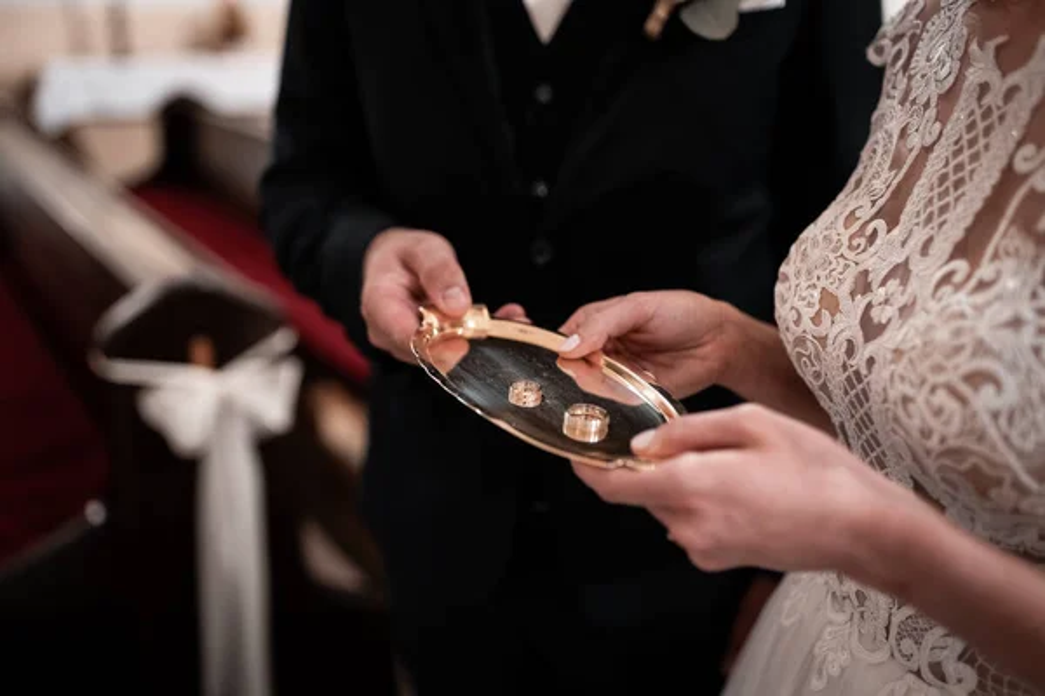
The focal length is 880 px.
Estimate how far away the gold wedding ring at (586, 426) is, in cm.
58.4
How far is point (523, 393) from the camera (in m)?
0.62
